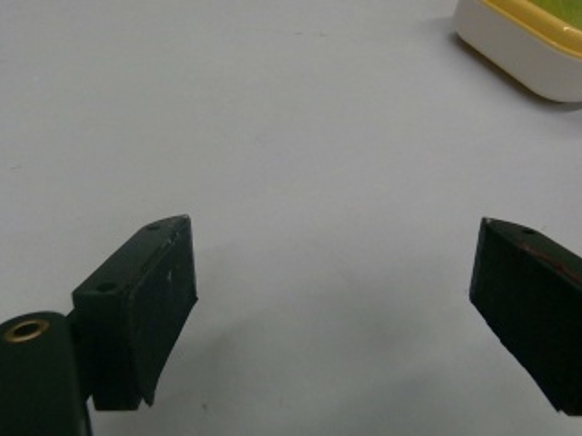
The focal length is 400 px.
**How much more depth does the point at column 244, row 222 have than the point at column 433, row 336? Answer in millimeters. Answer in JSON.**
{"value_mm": 27}

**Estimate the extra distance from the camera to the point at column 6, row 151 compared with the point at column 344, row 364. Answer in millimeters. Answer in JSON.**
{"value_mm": 38}

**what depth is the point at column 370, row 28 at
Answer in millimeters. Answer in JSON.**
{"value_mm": 301}

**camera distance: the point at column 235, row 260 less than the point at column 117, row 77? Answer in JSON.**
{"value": true}

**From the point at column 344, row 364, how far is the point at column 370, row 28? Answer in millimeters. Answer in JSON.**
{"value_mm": 258}

